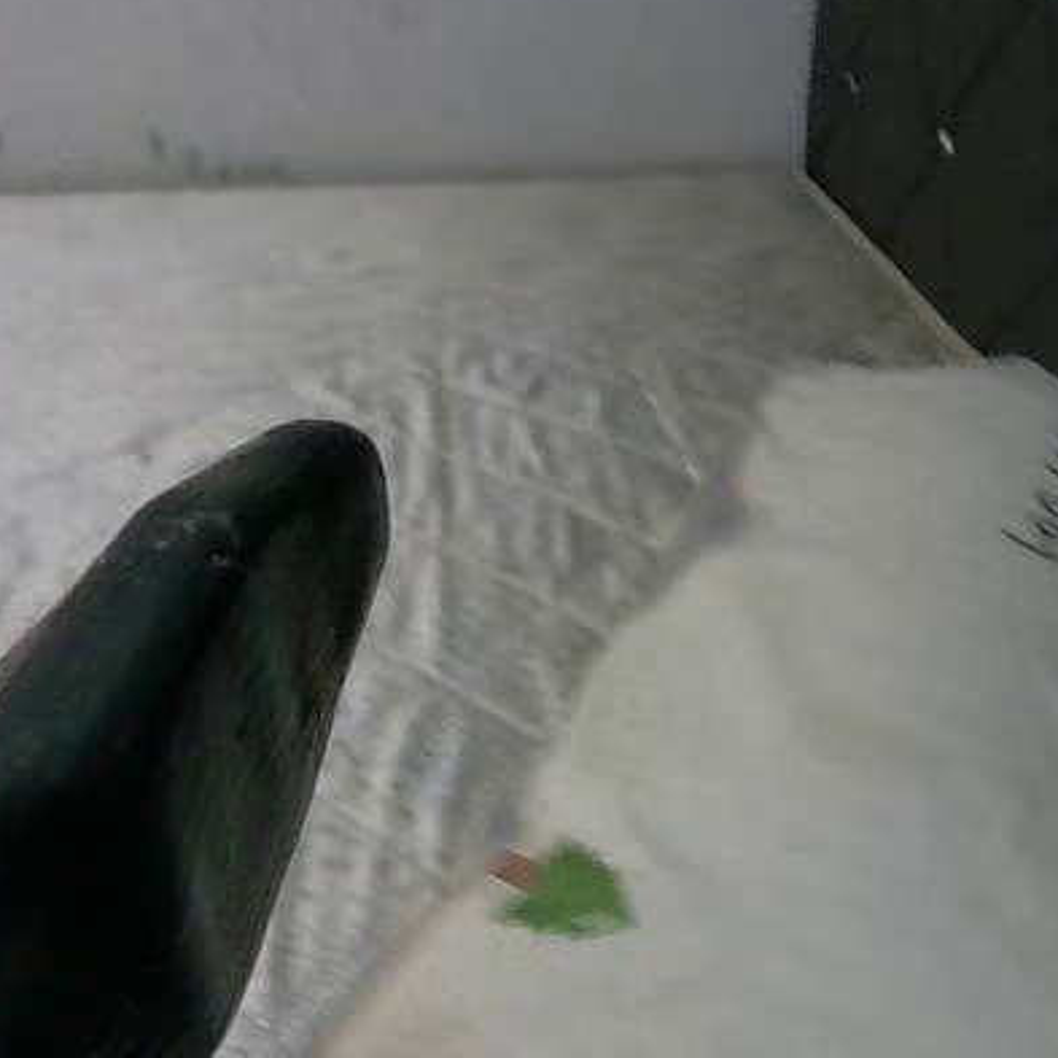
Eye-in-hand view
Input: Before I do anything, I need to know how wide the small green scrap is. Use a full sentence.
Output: The physical width of the small green scrap comes out to 0.040 m.
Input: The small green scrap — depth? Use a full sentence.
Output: From the lens, the small green scrap is about 0.374 m away.
